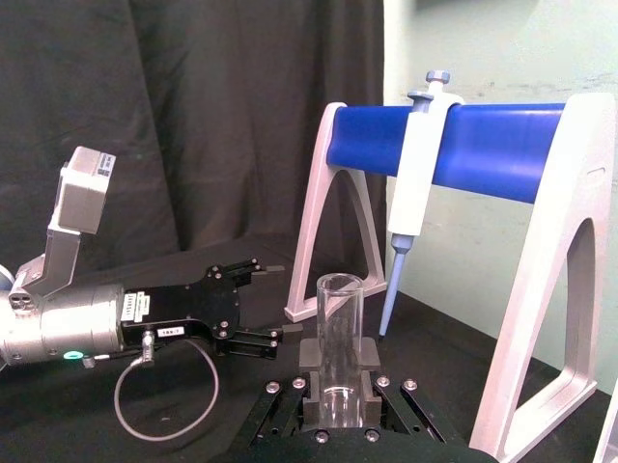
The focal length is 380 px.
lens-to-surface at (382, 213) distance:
36.6 inches
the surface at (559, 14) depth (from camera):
22.1 inches
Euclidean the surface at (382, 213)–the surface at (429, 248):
5.5 inches
